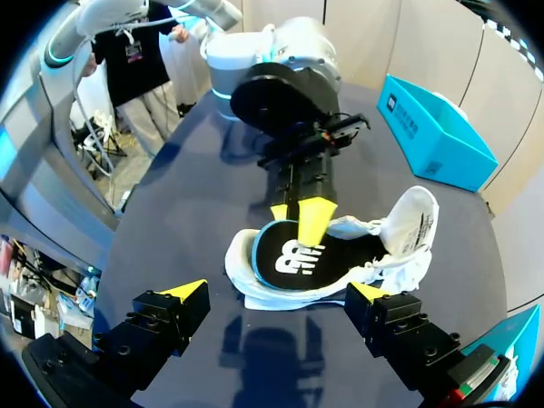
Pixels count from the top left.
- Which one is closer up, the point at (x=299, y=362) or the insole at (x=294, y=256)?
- the insole at (x=294, y=256)
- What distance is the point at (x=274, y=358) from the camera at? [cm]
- ~18.7cm
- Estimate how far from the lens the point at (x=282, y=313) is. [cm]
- ~22.2cm
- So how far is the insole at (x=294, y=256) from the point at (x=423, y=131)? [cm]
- ~42.8cm
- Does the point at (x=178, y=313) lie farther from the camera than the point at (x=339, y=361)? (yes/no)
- no
